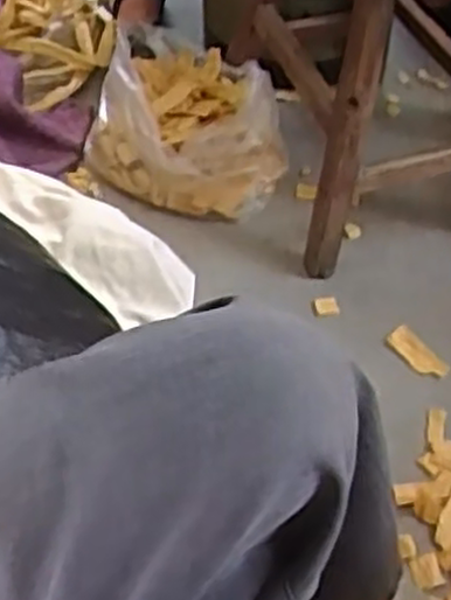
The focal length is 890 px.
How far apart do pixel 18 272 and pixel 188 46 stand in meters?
0.674

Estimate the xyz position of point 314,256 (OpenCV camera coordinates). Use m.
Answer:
(0.106, -0.053, 1.070)

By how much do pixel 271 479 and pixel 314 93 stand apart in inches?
34.60

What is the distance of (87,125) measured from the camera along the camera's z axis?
1.260 metres

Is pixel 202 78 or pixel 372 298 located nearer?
pixel 372 298

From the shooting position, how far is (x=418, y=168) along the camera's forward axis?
3.501 feet

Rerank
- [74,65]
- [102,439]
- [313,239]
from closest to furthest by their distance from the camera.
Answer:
[102,439], [313,239], [74,65]

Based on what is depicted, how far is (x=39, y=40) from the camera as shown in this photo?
1.310 metres

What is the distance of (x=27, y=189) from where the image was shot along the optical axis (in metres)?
1.085

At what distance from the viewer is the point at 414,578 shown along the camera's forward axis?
2.717 ft

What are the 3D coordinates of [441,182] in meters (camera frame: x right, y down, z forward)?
(0.288, -0.158, 1.206)

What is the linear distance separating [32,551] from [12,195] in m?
0.793

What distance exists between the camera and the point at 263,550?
0.416 metres

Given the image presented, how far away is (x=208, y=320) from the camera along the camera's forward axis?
0.398 meters

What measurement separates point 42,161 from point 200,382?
0.906 meters

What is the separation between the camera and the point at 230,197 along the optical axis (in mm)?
1152

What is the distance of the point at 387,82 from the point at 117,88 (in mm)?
443

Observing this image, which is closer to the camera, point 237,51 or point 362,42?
point 362,42

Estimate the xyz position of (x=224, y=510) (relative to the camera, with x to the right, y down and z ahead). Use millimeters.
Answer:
(0, 86, 369)

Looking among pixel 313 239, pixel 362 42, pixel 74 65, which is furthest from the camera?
pixel 74 65

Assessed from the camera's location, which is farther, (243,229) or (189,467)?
(243,229)

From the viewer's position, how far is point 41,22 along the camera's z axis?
1340 mm

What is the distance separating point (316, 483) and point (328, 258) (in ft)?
2.293
